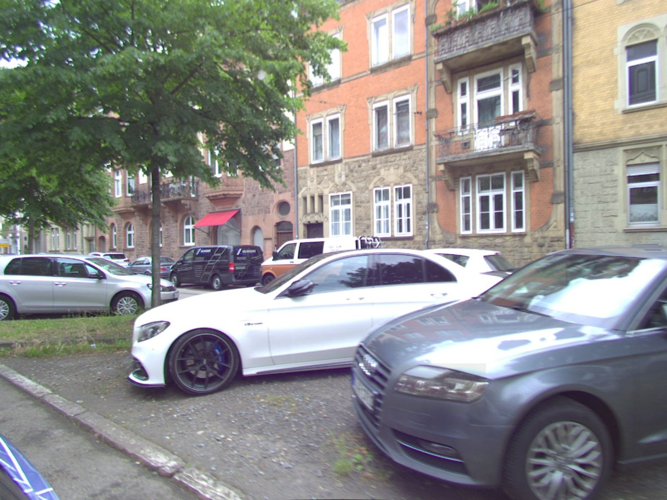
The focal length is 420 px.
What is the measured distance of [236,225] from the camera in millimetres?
24443

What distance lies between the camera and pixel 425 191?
52.8ft

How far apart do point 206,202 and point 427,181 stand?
48.6 feet

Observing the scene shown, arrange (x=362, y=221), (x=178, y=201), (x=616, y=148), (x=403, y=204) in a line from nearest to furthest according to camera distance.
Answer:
(x=616, y=148) < (x=403, y=204) < (x=362, y=221) < (x=178, y=201)

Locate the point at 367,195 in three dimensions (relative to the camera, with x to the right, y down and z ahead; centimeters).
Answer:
(144, -227, 1787)

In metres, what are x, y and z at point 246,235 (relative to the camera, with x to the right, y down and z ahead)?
(-4.79, -0.80, 22.99)

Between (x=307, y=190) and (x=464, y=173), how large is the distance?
7.89 metres

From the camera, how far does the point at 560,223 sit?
13006 millimetres

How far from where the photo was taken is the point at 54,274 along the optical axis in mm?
9193

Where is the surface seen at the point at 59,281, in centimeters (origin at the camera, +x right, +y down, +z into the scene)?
(-592, 67, 909)

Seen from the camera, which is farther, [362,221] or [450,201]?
[362,221]

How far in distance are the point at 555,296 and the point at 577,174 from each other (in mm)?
10951

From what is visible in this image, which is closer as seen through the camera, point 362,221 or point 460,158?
point 460,158

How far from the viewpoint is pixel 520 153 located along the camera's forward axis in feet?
42.8

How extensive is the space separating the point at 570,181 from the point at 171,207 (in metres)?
23.0

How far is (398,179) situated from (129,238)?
24673 mm

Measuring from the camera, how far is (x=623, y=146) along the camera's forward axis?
12.1 metres

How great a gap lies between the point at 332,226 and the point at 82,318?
11.8 meters

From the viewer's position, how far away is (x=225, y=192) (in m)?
23.1

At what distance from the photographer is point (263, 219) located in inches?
869

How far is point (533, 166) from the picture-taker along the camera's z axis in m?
13.0

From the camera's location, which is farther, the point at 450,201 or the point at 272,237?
the point at 272,237

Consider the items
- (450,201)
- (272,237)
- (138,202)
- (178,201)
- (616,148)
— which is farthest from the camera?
(138,202)
